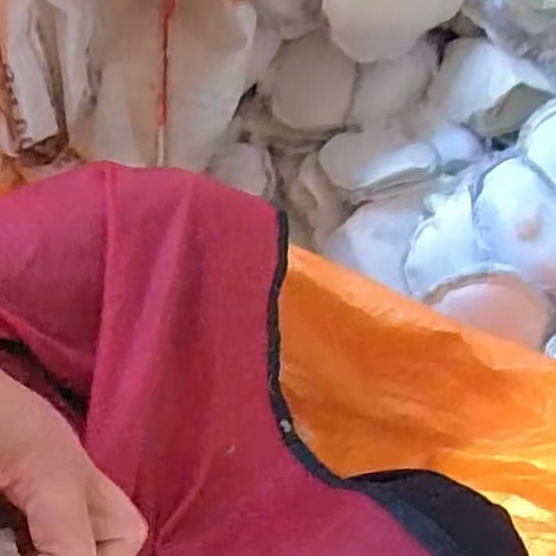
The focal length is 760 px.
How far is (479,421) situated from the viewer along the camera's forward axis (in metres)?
0.599

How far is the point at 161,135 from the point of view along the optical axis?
2.516 feet

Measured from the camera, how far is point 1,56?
0.716m

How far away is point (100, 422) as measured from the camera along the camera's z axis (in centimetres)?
42.9

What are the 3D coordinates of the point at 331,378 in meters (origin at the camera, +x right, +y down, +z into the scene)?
(0.043, 0.085, 0.631)

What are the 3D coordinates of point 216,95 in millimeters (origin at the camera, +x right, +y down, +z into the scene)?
(-63, -178, 770)

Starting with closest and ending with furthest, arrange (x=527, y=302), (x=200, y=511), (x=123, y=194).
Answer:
1. (x=200, y=511)
2. (x=123, y=194)
3. (x=527, y=302)

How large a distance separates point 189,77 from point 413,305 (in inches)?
13.03

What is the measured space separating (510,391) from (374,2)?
1.482 ft

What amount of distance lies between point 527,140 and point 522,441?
0.273m

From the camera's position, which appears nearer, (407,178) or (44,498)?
(44,498)

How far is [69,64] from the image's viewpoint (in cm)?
73.7

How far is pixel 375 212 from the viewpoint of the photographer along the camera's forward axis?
770mm

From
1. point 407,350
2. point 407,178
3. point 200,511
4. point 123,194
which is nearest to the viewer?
point 200,511

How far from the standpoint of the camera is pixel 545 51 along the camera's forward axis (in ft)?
2.606

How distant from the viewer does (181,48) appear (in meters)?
0.760

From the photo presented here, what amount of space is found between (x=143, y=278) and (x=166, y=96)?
0.359 meters

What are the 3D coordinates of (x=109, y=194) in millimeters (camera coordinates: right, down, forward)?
(-109, -53, 484)

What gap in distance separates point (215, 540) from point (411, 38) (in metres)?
0.606

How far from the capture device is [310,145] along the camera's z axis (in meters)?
0.897

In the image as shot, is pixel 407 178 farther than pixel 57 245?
Yes

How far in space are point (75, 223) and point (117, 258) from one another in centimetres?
3.8

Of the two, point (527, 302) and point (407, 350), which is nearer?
point (407, 350)
